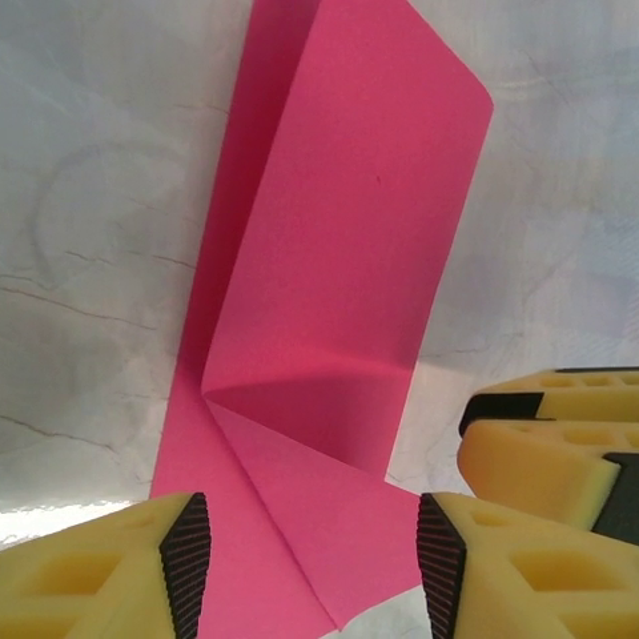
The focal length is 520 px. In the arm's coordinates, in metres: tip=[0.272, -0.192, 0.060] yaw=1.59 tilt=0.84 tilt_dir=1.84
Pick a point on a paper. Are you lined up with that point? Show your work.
Paper: at (361, 119)
Spot straight below the gripper: (172, 439)
Offset right in the picture ≈ 0.064 m
Offset up in the picture ≈ 0.074 m
Picture right, in the arm's axes = (cos(yaw), sin(yaw)) = (cos(1.59), sin(1.59)) = (-0.019, 1.000)
Picture up, in the arm's axes = (-sin(yaw), cos(yaw)) = (-1.000, -0.019)
Move = offset right · picture right + offset up · picture up = 0.064 · (-0.019, 1.000) + 0.074 · (-1.000, -0.019) = (-0.075, 0.063) m
Target = tip + move = (0.272, -0.192) + (-0.075, 0.063) = (0.197, -0.129) m
Length of the move = √((-0.075)² + 0.063²) = 0.098 m
Lined up (within 0.02 m)? 0.098 ≥ 0.02, so no
